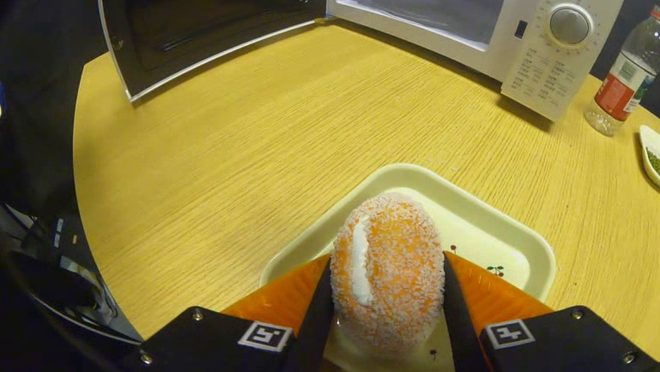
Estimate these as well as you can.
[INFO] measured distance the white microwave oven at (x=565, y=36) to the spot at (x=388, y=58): 227 mm.
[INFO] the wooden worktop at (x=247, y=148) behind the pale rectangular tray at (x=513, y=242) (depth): 63 mm.
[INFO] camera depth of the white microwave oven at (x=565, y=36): 151 mm.
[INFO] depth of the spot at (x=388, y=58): 321 mm.
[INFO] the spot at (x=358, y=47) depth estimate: 337 mm.
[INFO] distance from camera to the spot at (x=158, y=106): 263 mm.
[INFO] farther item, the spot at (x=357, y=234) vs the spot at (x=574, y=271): The spot at (x=574, y=271).
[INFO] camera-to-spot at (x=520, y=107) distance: 274 mm.
